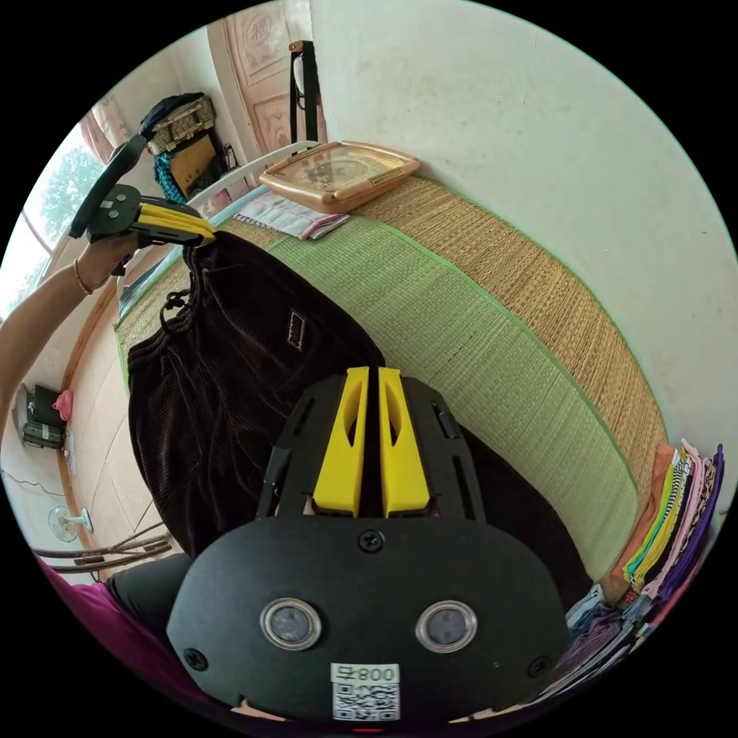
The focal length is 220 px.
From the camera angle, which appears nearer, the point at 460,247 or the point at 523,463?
the point at 523,463

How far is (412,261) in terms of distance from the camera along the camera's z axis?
1.537ft

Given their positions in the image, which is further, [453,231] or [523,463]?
[453,231]

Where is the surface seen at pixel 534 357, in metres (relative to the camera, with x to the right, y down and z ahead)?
(0.360, -0.040, 0.396)

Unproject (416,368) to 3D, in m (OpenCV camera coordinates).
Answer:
(0.084, -0.014, 0.400)

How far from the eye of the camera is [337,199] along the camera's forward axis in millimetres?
454

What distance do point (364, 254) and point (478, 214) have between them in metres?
0.42

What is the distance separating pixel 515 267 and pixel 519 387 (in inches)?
13.24

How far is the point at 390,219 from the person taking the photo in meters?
0.52

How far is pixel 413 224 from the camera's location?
507 mm

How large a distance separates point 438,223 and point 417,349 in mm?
405

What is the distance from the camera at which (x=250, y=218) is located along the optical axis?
1.792 ft

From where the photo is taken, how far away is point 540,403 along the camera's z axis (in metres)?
0.37

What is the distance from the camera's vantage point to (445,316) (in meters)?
0.43

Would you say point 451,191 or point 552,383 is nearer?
point 552,383

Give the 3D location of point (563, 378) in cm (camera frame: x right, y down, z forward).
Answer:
(44.9, 0.7, 38.5)

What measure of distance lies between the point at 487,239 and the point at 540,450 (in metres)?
0.56

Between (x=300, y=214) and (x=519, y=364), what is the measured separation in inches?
27.32

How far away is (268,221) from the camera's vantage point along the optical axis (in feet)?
1.70

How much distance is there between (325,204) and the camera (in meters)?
0.46

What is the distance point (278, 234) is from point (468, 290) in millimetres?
552
